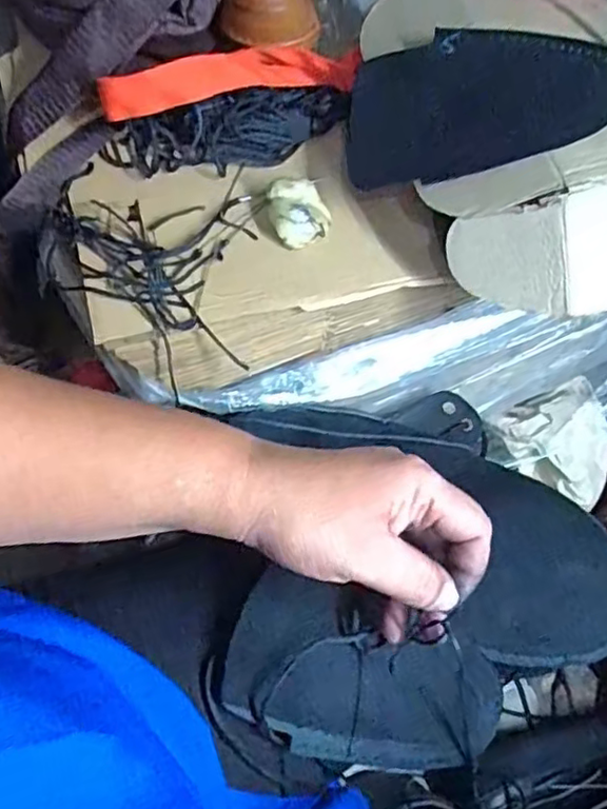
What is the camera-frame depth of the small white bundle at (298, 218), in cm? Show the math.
Edge pixels: (298, 179), (298, 250)
Real size parallel to the image plane ~ 4.3 cm
Apparent size = 250 - 179 = 71 px
Focal length ~ 660 px
Distance = focal length * real size / apparent size = 660 * 4.3 / 71 = 40.0 cm
